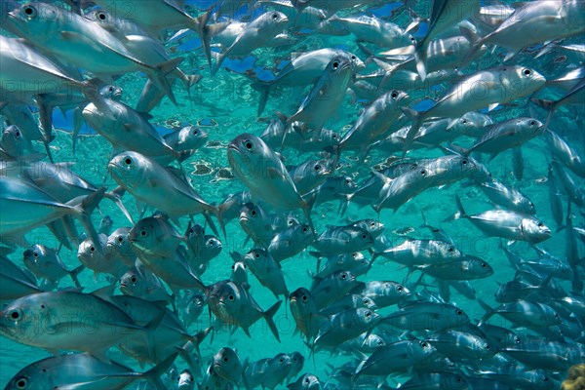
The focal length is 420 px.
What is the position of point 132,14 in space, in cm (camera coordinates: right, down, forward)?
(-147, -166, 383)

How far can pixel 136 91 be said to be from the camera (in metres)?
10.6

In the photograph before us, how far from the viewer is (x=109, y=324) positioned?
3.62 metres

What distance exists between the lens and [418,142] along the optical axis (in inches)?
297

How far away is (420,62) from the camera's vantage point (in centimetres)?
370

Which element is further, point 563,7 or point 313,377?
point 313,377

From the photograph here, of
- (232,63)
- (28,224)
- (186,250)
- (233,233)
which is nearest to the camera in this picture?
(28,224)

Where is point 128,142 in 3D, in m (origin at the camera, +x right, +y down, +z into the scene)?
(-1.64, -0.52, 4.18)

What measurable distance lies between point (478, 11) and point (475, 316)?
1283 inches

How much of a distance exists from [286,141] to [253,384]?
407cm

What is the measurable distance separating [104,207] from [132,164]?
14325mm

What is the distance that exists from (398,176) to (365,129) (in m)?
1.38

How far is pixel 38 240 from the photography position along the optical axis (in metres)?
18.0

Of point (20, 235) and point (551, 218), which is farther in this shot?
point (551, 218)

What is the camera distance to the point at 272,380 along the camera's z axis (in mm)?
6828

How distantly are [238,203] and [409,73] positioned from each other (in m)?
3.96

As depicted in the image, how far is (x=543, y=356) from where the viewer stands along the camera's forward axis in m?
6.41

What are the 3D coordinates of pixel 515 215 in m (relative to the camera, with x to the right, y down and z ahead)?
(3.86, 0.36, 7.23)

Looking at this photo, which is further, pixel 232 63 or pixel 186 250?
pixel 232 63

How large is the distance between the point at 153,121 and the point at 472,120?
866cm

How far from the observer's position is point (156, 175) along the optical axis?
3.89 meters

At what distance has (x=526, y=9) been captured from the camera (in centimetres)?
388

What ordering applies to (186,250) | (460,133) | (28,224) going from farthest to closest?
(460,133) → (186,250) → (28,224)
